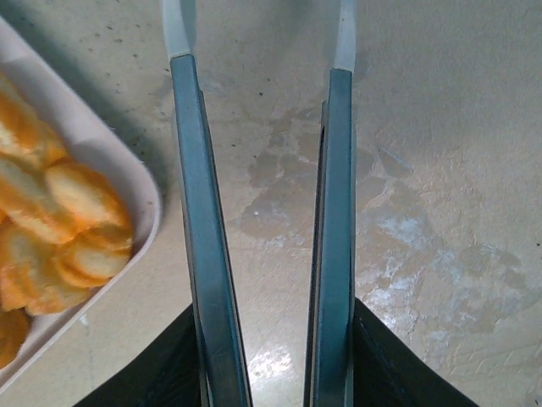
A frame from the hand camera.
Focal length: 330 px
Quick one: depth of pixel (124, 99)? 0.180m
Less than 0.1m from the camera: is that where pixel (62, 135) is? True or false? false
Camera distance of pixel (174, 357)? 0.064m
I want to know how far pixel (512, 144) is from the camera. 0.181m
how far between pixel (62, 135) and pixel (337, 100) 0.156m
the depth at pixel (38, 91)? 0.176m
